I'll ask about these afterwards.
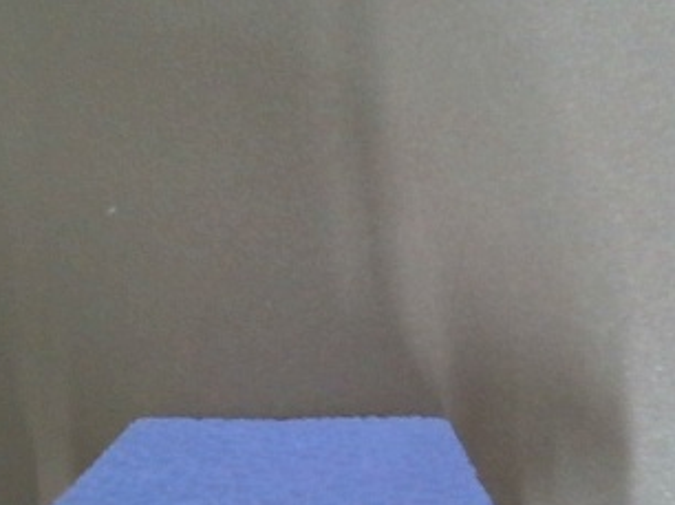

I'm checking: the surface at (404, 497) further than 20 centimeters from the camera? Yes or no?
no

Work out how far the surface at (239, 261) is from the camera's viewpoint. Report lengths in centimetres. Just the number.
16.4

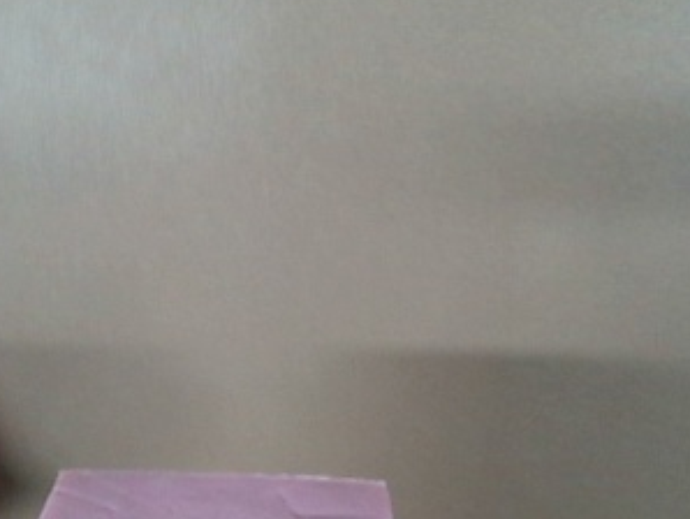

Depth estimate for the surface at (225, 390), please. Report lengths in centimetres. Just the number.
30.5

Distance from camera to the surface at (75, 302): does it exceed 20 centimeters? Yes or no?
yes

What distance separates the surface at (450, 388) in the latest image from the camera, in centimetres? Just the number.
30.1

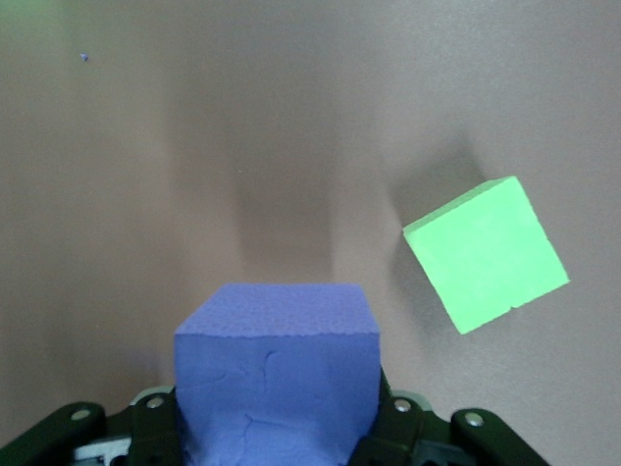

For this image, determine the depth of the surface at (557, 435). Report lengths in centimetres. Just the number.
24.4

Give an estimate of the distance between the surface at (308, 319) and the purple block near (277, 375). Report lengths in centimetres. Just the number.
2.0

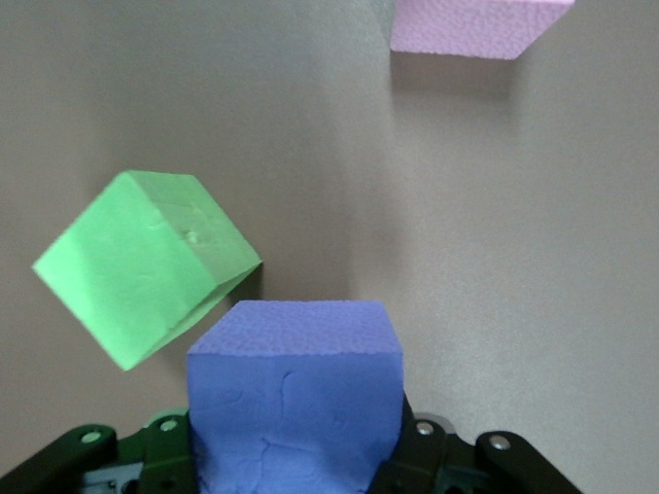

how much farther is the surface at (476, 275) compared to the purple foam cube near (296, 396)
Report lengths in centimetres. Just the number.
9.7

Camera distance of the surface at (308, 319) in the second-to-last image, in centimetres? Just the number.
12.0

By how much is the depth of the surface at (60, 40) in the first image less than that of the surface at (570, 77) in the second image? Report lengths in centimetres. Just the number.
11.6

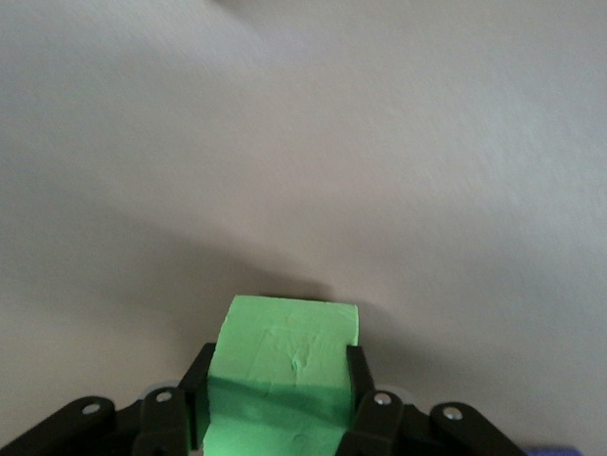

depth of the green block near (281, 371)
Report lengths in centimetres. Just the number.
13.4

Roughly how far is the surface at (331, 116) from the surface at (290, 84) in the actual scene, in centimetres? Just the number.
2.4

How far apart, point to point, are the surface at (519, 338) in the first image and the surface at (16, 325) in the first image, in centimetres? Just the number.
9.9

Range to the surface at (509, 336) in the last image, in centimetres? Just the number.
20.9

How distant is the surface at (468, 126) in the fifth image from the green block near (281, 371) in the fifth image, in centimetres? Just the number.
13.9

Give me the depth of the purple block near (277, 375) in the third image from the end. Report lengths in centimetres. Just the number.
10.7

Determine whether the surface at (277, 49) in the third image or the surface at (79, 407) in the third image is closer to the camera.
surface at (79, 407) in the third image

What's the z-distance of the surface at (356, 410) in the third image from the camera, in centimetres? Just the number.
10.8

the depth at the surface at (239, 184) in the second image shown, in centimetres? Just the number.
29.2

